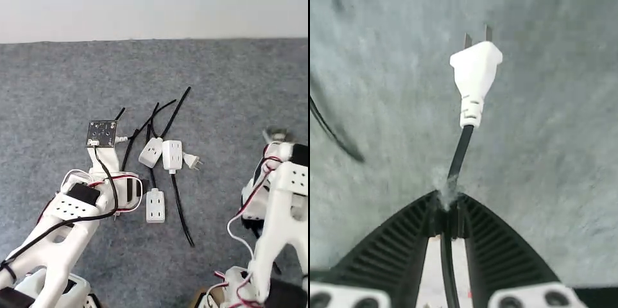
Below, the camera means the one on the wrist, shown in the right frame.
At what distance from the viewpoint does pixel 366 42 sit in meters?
0.182

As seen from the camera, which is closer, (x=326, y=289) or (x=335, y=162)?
(x=326, y=289)

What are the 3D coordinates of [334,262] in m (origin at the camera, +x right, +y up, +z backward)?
(-0.118, -0.098, -0.266)

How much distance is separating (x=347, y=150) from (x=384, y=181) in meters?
0.035

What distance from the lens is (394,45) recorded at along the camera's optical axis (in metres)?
0.182

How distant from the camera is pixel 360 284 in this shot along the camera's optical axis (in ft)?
0.259

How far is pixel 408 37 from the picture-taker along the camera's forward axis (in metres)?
0.180

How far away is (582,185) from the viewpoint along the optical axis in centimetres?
21.8

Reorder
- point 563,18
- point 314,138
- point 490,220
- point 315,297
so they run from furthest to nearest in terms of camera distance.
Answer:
point 314,138 → point 563,18 → point 490,220 → point 315,297

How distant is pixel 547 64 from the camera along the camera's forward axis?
0.600ft

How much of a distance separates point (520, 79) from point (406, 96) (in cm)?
7.7

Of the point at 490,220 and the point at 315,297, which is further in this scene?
the point at 490,220

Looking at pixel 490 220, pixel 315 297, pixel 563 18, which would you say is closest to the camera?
pixel 315 297

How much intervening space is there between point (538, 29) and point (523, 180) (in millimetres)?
105

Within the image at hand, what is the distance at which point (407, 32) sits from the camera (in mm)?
179

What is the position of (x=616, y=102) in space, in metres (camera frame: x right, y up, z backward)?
(0.101, 0.034, -0.191)

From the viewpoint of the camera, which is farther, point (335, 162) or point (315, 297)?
point (335, 162)

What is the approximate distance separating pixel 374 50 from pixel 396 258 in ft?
0.460

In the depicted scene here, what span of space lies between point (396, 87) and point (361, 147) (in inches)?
2.10

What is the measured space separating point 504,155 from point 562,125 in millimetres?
45

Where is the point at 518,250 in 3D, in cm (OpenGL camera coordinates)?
(1.8, -3.1, -9.4)

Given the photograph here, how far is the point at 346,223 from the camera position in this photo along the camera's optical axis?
0.799 feet

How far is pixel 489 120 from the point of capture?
0.654ft
